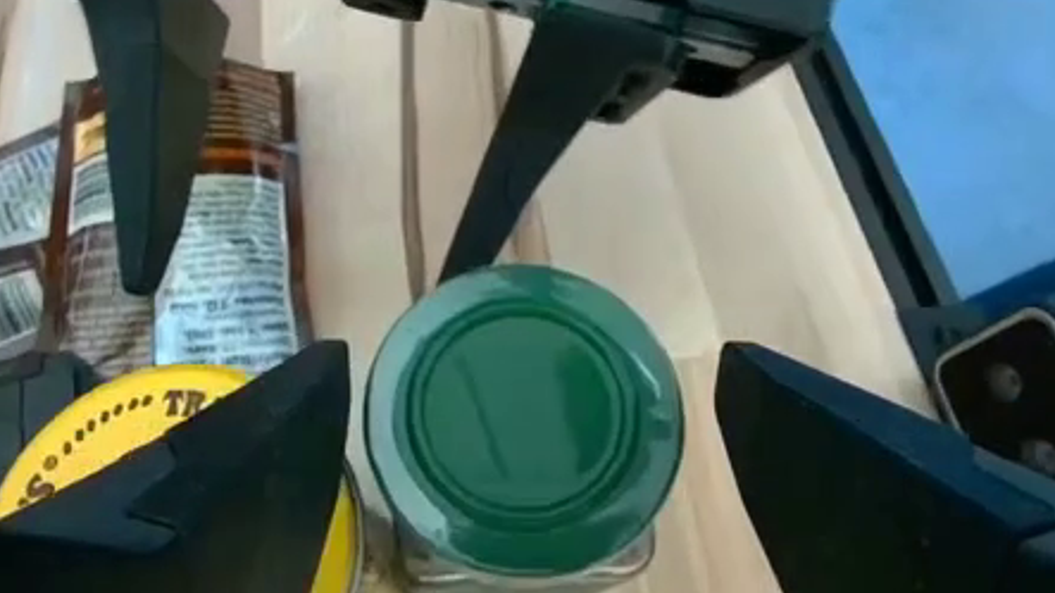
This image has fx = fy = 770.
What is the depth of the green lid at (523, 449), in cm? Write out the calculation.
Physical size ≈ 3.7 cm
Edge pixels: (523, 267), (523, 575)
Size in the image = 575 - 267 = 308 px
Depth = focal length · physical size / size in the image = 770 · 3.7 / 308 = 9.2 cm
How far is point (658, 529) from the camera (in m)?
0.198
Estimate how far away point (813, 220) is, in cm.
24.0
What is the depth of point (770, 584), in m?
0.191
